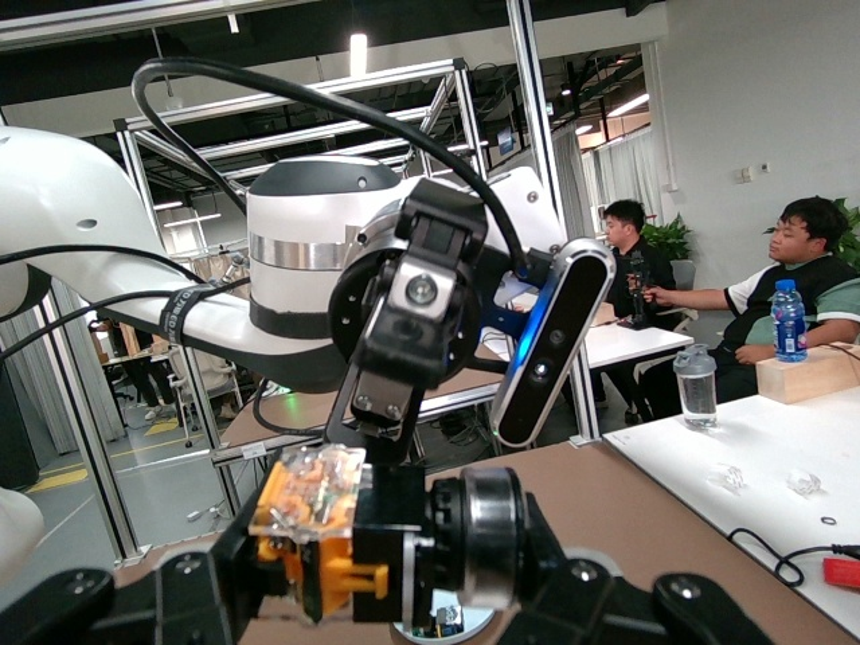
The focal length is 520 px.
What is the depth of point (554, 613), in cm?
9.4
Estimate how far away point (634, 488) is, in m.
1.074
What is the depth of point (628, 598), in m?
0.111
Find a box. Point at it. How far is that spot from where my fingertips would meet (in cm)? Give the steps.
Where the fingertips would meet: at (399, 514), depth ≈ 16.4 cm
Box: at (828, 370), depth ≈ 132.7 cm
Forward = object depth − fingertip depth = 132.7 − 16.4 = 116.3 cm
Right of the fingertips ≈ 102.9 cm
Down from the fingertips ≈ 5.7 cm
Total distance = √(forward² + right² + down²) = √(116.3² + 102.9² + 5.7²) = 155.4 cm
